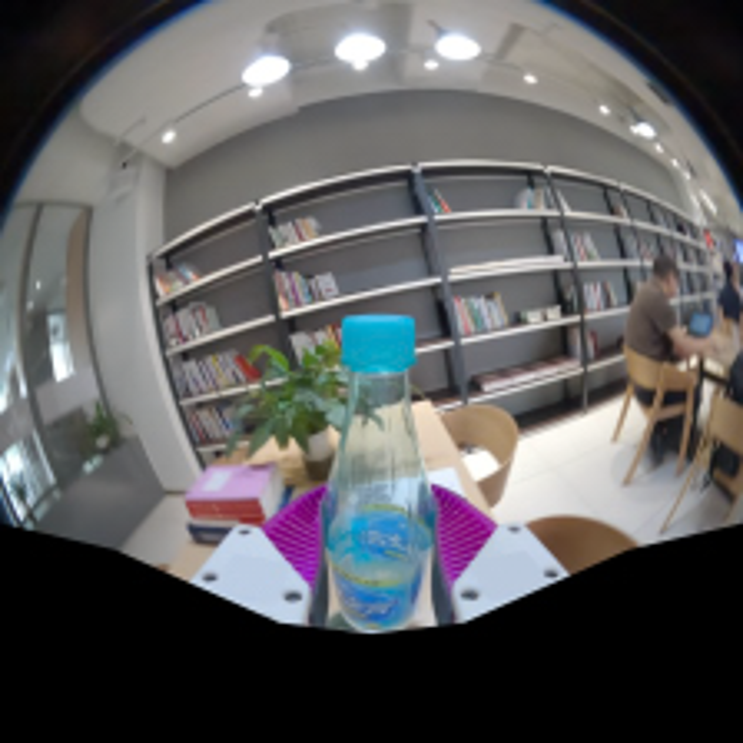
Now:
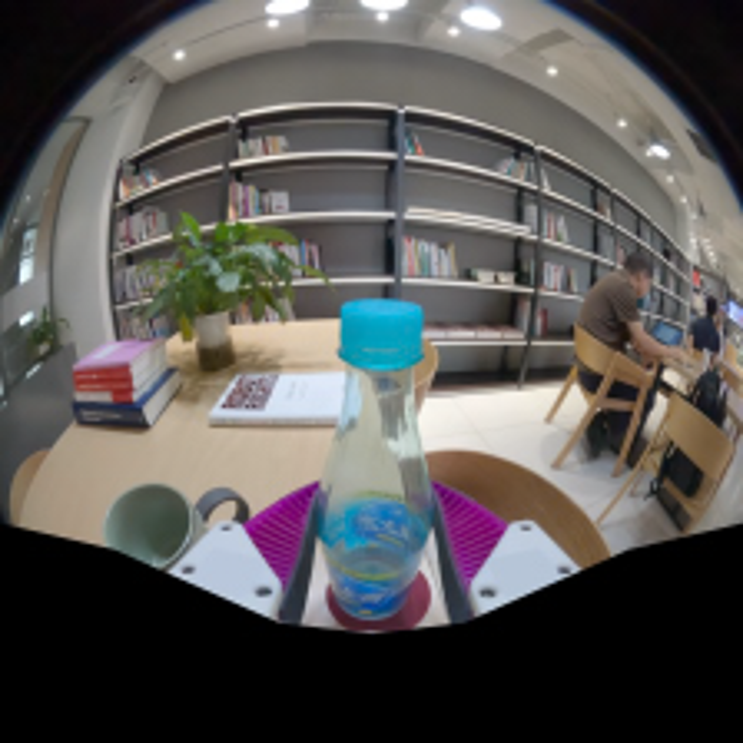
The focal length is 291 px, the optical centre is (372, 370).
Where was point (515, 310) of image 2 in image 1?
[567, 340]
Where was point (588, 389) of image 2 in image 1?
[645, 403]
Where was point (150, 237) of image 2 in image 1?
[204, 333]
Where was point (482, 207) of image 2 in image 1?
[515, 247]
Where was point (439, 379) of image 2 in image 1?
[511, 426]
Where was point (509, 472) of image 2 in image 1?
[588, 524]
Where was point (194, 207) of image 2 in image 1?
[242, 299]
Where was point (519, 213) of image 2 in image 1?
[549, 244]
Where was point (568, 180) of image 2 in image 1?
[582, 192]
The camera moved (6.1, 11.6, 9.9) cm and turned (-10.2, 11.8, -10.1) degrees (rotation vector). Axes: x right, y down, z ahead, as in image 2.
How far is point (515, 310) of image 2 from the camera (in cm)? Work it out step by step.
In image 1: (567, 340)
Lens distortion: too large to triangulate
Depth by eye ≈ 215.1 cm
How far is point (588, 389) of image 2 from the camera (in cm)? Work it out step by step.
In image 1: (645, 403)
Lens distortion: too large to triangulate
Depth by eye ≈ 120.5 cm
